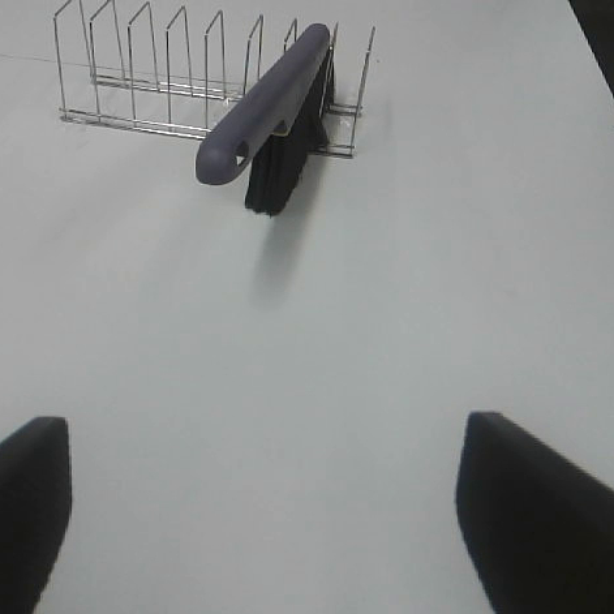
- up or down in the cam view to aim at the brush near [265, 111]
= up
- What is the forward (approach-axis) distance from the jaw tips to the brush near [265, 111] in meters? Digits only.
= 0.364
